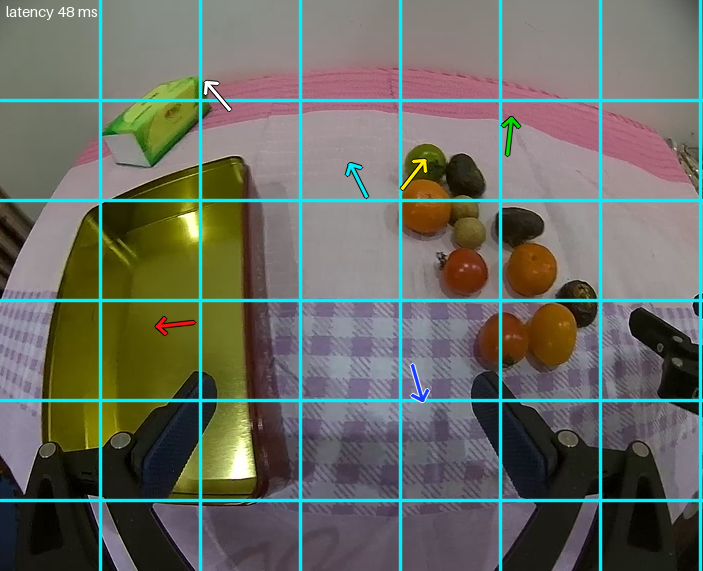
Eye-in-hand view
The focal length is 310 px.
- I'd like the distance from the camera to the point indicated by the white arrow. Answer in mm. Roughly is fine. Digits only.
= 396
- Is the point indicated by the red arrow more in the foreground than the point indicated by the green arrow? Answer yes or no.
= yes
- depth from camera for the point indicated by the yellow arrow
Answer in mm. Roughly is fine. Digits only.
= 231
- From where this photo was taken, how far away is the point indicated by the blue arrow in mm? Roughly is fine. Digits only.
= 173
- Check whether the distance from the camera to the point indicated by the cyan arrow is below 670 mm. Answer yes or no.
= yes
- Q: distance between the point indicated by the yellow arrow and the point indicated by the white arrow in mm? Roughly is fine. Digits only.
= 426
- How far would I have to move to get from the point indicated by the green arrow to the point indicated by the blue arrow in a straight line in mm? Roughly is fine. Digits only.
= 366
